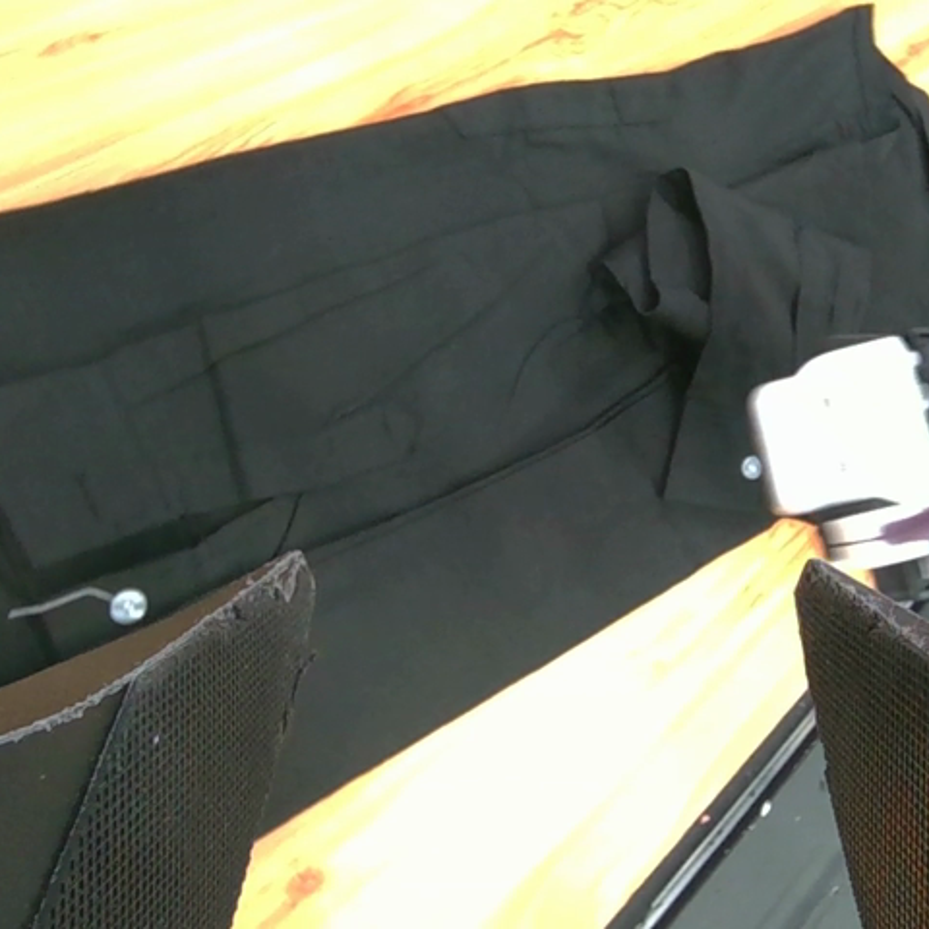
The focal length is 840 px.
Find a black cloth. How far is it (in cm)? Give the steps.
Position in the image: (386, 347)
Edge pixels: (293, 144), (430, 730)
Size in pixels = sqrt((430 - 293)^2 + (730 - 144)^2) = 602 px
Real size ≈ 26.0 cm
Distance = focal length * real size / size in pixels = 840 * 26.0 / 602 = 36.3 cm
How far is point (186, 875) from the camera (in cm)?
9.9
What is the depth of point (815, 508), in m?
0.249
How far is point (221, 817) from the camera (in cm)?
10.9
